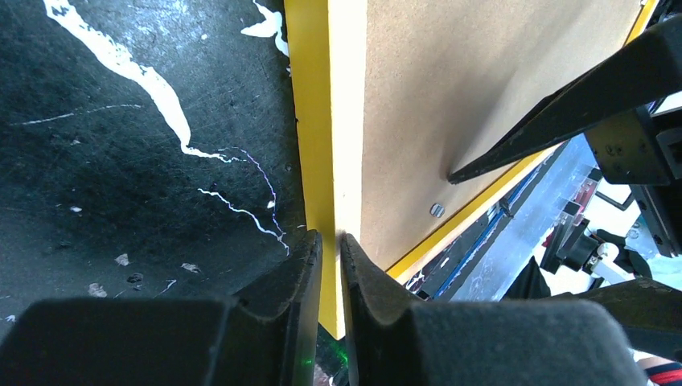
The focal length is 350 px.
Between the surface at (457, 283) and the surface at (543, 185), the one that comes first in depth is the surface at (457, 283).
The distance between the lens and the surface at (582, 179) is 80.0 centimetres.
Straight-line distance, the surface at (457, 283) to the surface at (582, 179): 60.0 centimetres.
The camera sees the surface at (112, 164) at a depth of 8.9 centimetres.
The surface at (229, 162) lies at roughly 11.4 centimetres from the camera.
